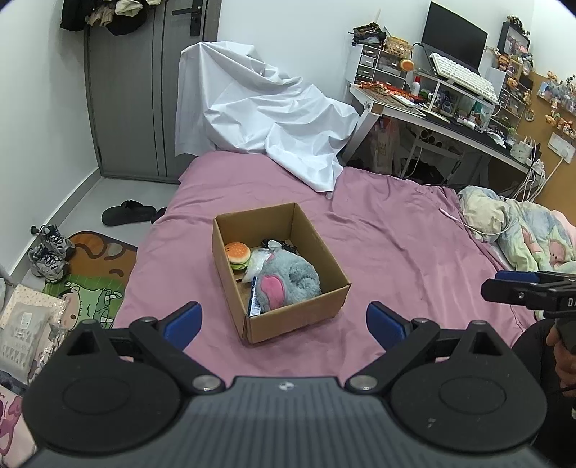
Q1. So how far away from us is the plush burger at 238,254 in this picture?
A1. About 452 mm from the camera.

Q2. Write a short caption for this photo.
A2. A robot gripper faces a box of plush toys on a pink-covered bed in a cluttered room.

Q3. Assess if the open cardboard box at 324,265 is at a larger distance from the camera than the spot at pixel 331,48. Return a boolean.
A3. false

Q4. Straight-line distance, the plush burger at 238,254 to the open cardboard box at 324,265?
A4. Somewhere around 146 mm.

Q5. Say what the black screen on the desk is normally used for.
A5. Displaying images from a computer

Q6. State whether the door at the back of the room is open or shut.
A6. Shut

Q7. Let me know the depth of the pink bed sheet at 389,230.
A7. Roughly 591 mm.

